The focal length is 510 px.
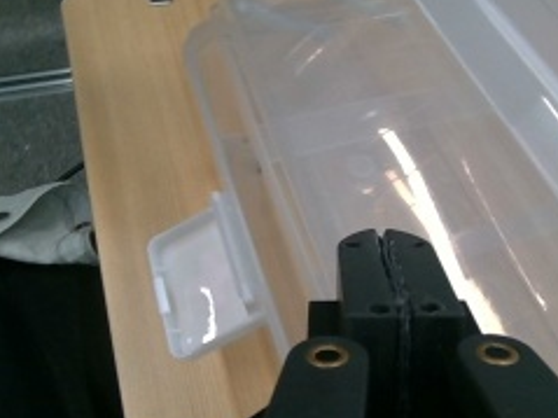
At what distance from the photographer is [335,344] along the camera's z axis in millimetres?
72

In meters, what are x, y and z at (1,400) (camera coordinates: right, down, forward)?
(-0.156, 0.109, 0.301)

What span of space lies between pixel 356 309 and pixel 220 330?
16.4 centimetres

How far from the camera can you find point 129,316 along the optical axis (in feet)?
1.054

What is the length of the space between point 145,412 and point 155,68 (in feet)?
0.958

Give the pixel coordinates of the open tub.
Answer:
[335, 106]

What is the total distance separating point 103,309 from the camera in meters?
0.382

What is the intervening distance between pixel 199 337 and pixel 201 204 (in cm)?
14.8

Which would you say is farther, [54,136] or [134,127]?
[54,136]

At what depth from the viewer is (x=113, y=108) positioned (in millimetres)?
430

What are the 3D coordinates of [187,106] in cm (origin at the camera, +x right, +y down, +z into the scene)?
(-7.3, -8.4, 43.1)

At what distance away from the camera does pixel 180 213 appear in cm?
36.8

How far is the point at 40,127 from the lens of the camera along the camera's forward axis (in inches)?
53.45

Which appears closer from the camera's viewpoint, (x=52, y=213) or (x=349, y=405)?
(x=349, y=405)

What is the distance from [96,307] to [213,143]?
178mm

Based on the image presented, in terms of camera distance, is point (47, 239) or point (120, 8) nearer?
point (47, 239)

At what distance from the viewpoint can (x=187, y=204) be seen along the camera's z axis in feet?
1.221

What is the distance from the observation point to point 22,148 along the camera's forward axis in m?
1.315
